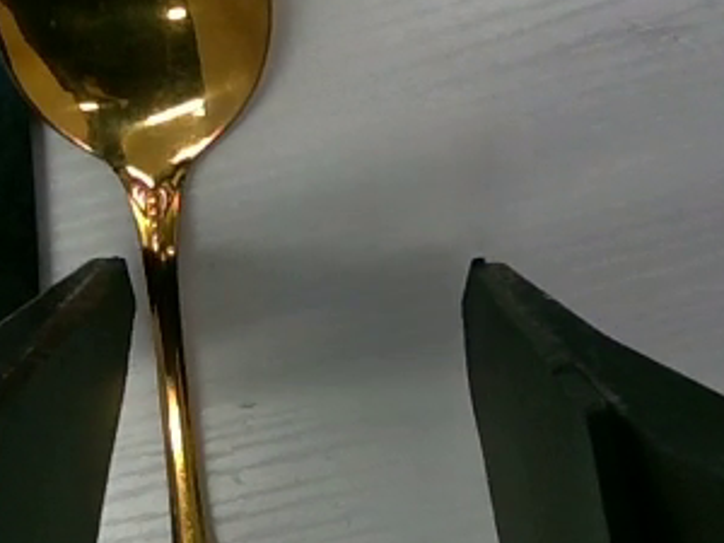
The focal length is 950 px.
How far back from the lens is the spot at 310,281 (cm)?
Maybe 15.8 cm.
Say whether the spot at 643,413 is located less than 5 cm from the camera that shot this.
Nope.
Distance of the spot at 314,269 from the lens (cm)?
Depth: 15.7 cm.
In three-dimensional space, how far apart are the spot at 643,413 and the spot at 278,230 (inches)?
It comes to 3.1 in.
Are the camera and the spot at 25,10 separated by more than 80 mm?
Yep.
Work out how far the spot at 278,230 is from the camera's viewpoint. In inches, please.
6.1 in or so.
